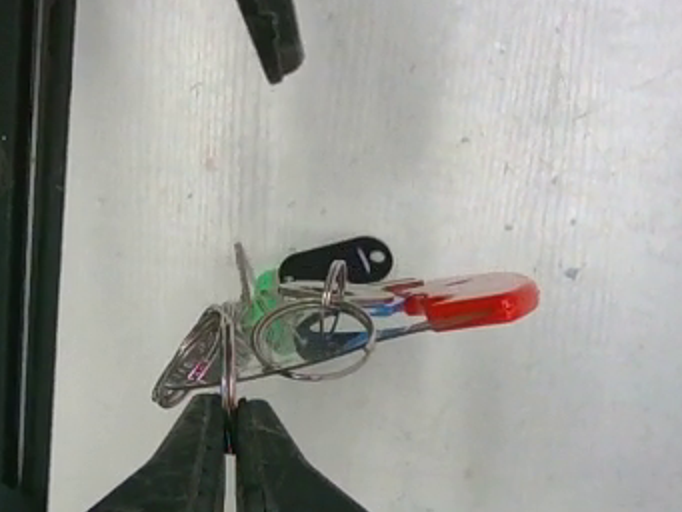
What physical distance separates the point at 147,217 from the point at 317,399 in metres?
0.110

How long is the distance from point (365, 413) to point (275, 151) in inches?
4.69

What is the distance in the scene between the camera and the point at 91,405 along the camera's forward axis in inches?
13.97

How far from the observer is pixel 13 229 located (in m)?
0.355

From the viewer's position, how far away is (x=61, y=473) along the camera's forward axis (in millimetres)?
358

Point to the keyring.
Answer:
[329,319]

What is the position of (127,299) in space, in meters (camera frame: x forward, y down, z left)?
(0.350, 0.019, 0.097)

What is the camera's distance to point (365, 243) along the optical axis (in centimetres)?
33.6

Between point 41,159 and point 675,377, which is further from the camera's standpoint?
point 41,159

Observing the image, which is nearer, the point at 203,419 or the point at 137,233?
the point at 203,419

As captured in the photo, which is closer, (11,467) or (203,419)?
(203,419)

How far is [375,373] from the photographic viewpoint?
0.341 metres

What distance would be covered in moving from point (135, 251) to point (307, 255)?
78mm

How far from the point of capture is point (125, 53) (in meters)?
0.344

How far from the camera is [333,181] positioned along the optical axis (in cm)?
33.8

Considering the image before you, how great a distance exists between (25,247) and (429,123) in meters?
0.191

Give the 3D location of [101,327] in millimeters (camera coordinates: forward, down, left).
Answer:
(352, 33, 111)

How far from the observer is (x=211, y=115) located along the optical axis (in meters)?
0.342
